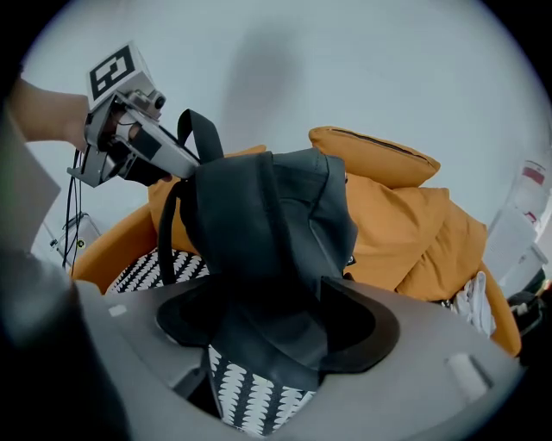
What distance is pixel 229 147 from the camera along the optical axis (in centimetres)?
44.7

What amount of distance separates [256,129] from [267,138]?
5.0 cm

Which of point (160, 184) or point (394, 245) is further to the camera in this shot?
point (160, 184)

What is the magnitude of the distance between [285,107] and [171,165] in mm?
397

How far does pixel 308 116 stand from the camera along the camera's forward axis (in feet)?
1.11

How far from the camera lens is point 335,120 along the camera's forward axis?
32.3 centimetres

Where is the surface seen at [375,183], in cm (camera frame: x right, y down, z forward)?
(23.4, -7.8, 25.7)

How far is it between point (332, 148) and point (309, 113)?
0.616 feet

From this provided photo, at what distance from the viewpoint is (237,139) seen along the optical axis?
42.4cm

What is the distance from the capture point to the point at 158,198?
14.92 inches

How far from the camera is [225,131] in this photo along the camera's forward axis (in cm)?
41.6

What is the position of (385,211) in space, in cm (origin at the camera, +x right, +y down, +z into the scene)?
(23.5, -1.3, 23.2)

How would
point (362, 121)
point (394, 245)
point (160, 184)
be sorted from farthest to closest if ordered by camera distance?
point (160, 184) → point (362, 121) → point (394, 245)

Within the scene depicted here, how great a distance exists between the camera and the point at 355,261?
25.5 centimetres

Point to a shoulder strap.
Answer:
[191,130]

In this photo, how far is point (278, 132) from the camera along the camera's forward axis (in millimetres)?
386

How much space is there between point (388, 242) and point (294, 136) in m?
0.40

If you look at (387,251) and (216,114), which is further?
(216,114)
